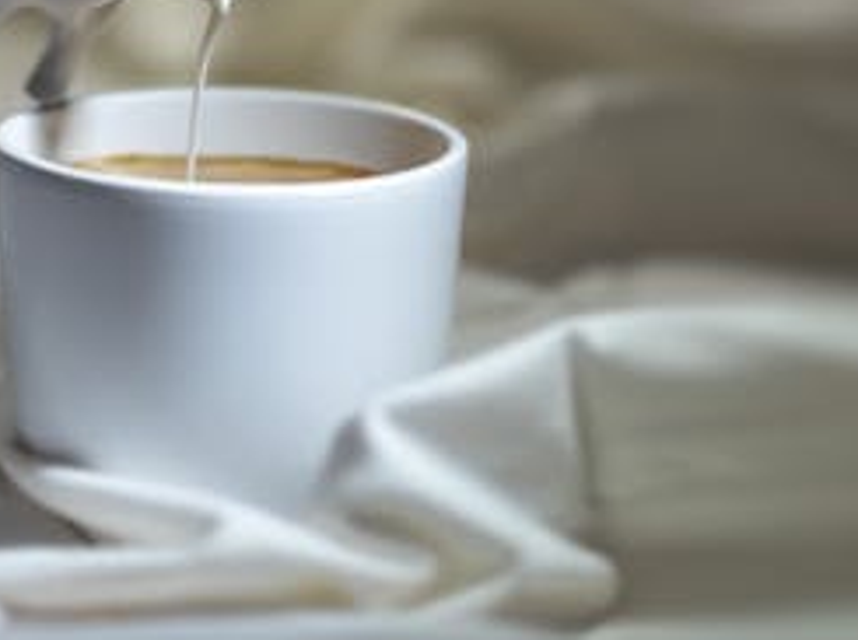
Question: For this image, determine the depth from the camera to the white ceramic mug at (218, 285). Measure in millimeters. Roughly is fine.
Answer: 586 mm.

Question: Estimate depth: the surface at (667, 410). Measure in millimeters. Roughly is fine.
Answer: 647 mm.

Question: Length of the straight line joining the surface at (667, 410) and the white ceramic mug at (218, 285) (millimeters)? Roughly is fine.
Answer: 115 mm.

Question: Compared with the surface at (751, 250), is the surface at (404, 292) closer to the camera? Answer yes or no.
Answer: Yes.

